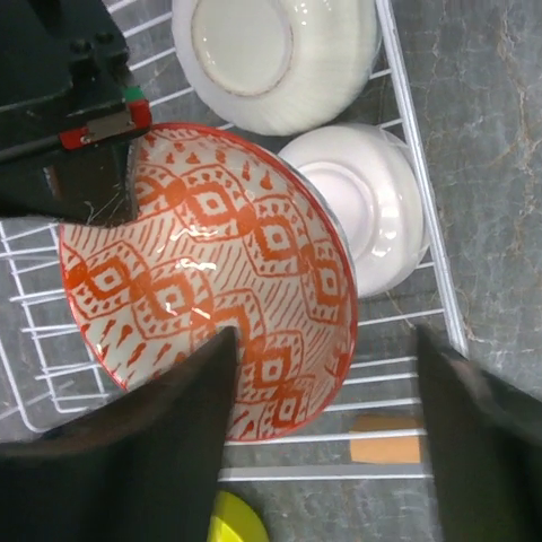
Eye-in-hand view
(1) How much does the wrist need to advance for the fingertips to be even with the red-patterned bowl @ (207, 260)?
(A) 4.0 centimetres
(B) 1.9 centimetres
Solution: (A)
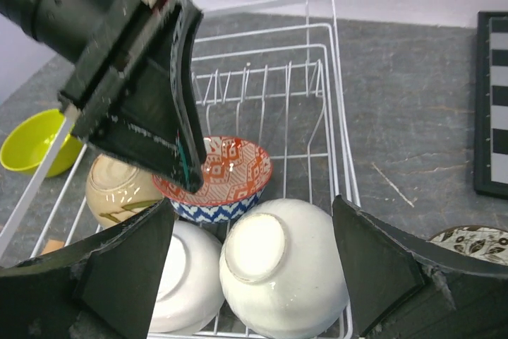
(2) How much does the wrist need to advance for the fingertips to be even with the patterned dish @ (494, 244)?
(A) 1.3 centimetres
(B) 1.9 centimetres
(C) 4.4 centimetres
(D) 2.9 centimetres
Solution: (D)
